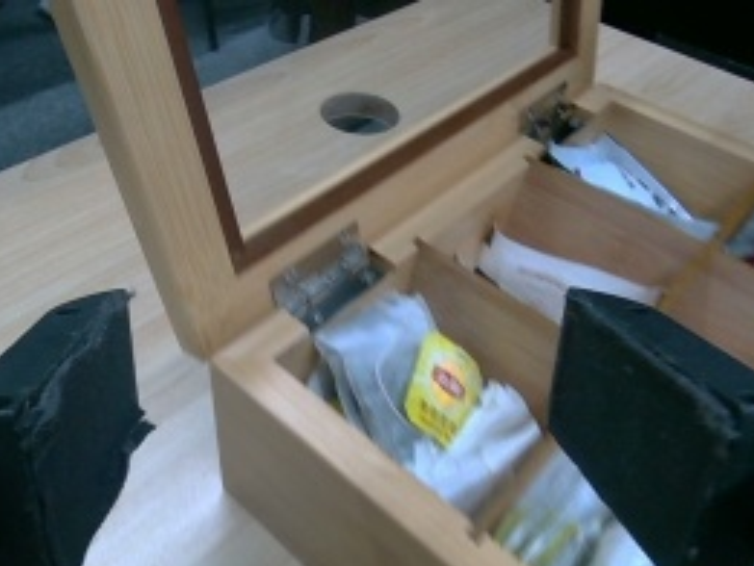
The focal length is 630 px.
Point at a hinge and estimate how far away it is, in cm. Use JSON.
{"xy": [339, 272], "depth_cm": 19.4}
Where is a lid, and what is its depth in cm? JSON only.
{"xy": [293, 157], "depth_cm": 36.0}
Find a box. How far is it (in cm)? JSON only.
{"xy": [403, 192], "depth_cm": 20.9}
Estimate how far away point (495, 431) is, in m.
0.185
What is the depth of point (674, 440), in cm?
6.1
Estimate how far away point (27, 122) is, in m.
1.520
